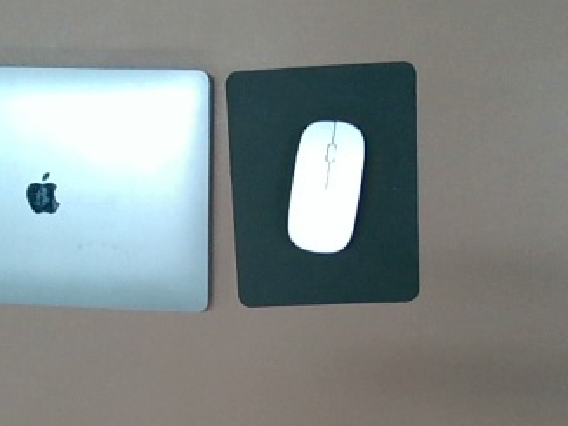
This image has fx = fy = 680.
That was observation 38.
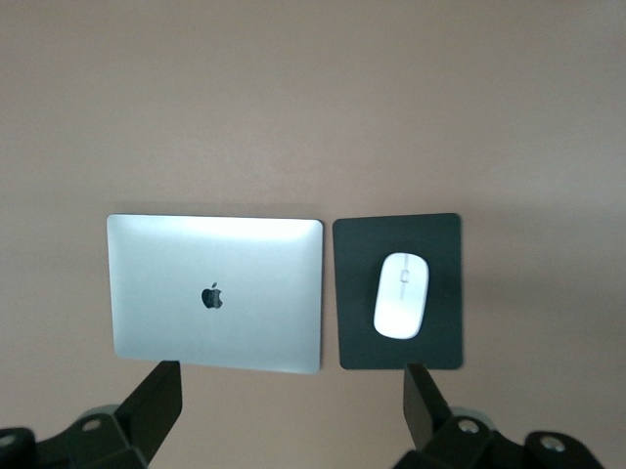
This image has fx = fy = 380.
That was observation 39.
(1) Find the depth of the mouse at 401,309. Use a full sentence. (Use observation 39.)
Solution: As far as I can tell, the mouse at 401,309 is 48.3 centimetres from the camera.
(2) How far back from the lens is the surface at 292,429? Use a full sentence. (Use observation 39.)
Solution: Looking through the camera, the surface at 292,429 is about 54.1 centimetres away.
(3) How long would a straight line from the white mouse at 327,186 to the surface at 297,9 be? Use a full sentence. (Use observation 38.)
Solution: A string stretched from the white mouse at 327,186 to the surface at 297,9 would measure 15.2 centimetres.
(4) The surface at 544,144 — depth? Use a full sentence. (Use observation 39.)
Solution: Seen from the camera, the surface at 544,144 lies at a depth of 45.7 centimetres.
